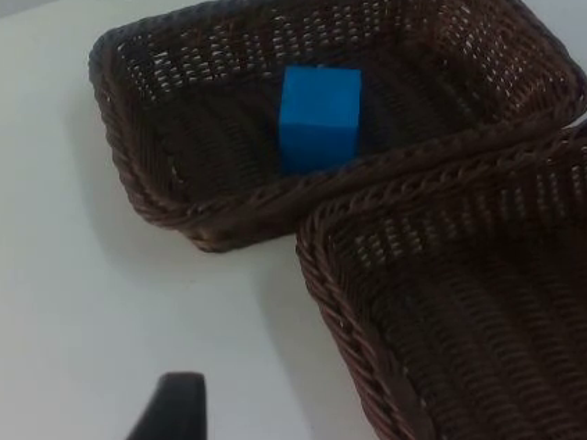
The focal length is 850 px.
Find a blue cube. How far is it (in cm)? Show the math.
Location: (321, 96)
Edges: (279, 119), (358, 123)
Size in the image = √((358 - 279)² + (123 - 119)²) = 79 px
Real size ≈ 4.9 cm
Distance from the camera = focal length × real size / size in the image = 850 × 4.9 / 79 = 52.7 cm
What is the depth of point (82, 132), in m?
0.633
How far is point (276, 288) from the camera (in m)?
0.527
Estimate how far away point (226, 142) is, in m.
0.591
